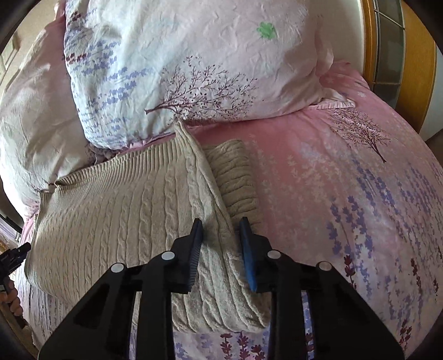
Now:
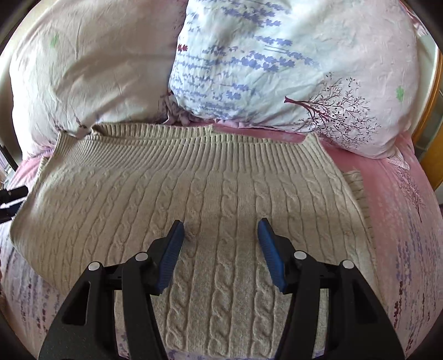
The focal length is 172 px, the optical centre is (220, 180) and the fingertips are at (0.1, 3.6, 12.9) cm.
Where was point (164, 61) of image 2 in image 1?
[77, 121]
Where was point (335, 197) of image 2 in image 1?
[187, 175]
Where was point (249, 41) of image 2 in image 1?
[105, 85]
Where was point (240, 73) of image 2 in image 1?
[110, 110]
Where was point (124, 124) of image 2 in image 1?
[72, 174]
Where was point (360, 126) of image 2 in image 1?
[228, 92]
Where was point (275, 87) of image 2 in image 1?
[133, 107]
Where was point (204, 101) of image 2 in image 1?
[105, 140]
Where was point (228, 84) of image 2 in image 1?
[109, 121]
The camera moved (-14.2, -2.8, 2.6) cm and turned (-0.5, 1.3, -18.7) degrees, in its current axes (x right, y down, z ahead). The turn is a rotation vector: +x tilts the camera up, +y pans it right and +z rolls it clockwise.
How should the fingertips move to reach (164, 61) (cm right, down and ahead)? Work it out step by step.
Same point in image 1: (77, 121)
Lens distortion: too large to triangulate
Depth by eye: about 18.4 cm
Right of the camera: about -7.8 cm
Down from the camera: about -16.1 cm
From the fingertips = (right, down, depth) - fingertips = (-7.8, -16.1, 18.4) - (0.1, 3.6, 12.9) = (-7.9, -19.7, 5.5) cm
Would the fingertips close on that exact spot? no
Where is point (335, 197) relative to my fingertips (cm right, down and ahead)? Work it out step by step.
Same point in image 1: (187, 175)
Lens distortion: too large to triangulate
Depth by eye: about 14.1 cm
Right of the camera: about 11.4 cm
Down from the camera: about 1.8 cm
From the fingertips = (right, down, depth) - fingertips = (11.4, 1.8, 14.1) - (0.1, 3.6, 12.9) = (11.3, -1.8, 1.2) cm
Would the fingertips close on that exact spot? no
